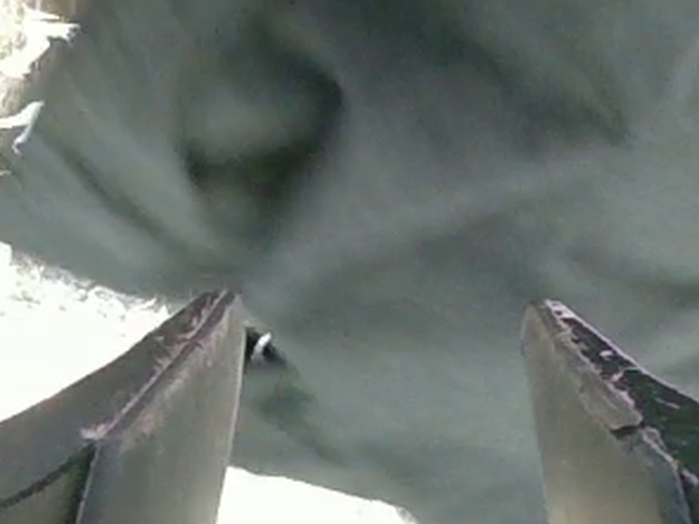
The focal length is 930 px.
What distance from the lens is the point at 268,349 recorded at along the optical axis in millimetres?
249

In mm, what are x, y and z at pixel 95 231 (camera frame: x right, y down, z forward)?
(-60, -8, 223)

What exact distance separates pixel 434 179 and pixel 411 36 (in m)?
0.034

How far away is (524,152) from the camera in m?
0.215

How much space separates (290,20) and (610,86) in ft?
0.250

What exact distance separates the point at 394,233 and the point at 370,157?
0.076ft

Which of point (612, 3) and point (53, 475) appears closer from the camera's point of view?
point (53, 475)

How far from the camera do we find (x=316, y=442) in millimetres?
275

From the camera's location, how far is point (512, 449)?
286 millimetres

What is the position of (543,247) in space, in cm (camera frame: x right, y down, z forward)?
(5.1, -0.4, 24.0)

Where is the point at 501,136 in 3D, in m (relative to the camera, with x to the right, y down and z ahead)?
(0.035, -0.029, 0.212)

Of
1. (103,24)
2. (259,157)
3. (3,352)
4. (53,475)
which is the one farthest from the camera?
(3,352)

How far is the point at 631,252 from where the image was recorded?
0.251 meters

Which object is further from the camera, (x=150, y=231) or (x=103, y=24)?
(x=150, y=231)

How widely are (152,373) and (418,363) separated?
15.1 centimetres

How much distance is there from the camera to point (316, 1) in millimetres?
195

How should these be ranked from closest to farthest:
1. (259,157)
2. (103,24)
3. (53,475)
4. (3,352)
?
1. (53,475)
2. (103,24)
3. (259,157)
4. (3,352)

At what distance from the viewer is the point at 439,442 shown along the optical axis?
0.914ft

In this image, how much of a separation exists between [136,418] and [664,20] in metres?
0.159

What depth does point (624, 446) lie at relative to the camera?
0.292 ft

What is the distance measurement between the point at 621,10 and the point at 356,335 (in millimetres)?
105

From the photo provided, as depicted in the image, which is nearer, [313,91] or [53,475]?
[53,475]

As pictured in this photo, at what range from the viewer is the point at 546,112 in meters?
0.212
